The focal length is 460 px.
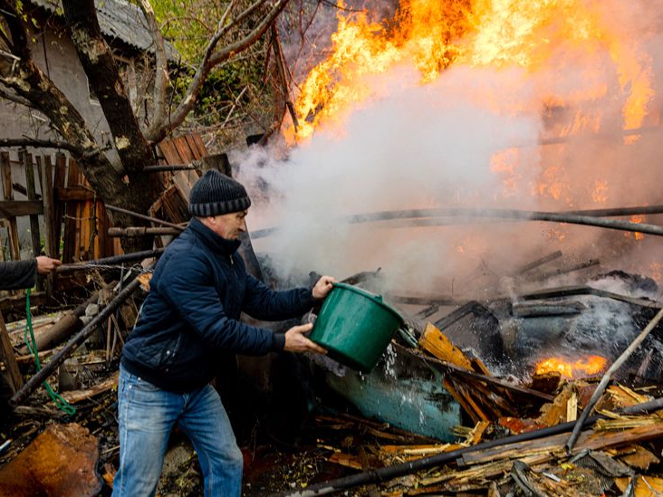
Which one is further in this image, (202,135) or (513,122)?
(202,135)

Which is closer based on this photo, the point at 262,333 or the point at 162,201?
the point at 262,333

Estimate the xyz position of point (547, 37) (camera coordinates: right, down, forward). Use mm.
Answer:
(3738, -3668, 8141)

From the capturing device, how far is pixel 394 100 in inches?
326

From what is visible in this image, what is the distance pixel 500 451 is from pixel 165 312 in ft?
8.36

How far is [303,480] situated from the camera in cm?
370

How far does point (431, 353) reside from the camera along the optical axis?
156 inches

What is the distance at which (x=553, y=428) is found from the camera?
348 cm

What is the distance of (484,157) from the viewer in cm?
779

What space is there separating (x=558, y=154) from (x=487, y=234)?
2.28 m

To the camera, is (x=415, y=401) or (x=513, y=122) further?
(x=513, y=122)

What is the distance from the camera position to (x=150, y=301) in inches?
103

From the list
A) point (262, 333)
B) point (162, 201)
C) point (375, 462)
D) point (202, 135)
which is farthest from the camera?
point (202, 135)

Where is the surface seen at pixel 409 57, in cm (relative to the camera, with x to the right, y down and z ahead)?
(144, -355, 857)

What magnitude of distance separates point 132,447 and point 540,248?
7.29 meters

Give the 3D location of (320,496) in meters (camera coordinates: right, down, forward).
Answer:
(-0.09, 1.78, 3.28)

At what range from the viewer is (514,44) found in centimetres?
820

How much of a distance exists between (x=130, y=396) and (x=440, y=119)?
22.5 ft

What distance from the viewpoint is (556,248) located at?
321 inches

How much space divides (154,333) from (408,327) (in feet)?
6.09

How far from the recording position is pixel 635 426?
10.9 ft

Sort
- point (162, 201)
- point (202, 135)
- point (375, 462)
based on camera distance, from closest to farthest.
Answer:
point (375, 462) → point (162, 201) → point (202, 135)

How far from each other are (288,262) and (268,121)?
6.80 metres
